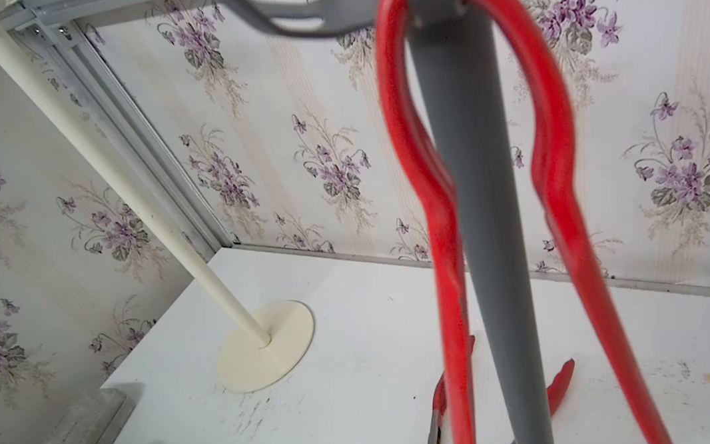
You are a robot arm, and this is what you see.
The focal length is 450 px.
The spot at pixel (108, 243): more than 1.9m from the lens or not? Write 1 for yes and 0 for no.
0
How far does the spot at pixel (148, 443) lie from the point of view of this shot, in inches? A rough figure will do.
24
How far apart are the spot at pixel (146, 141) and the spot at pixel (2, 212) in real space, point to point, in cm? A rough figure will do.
20
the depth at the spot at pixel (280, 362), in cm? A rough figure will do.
61
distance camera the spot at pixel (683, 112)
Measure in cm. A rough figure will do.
40
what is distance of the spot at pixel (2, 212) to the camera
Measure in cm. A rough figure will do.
69
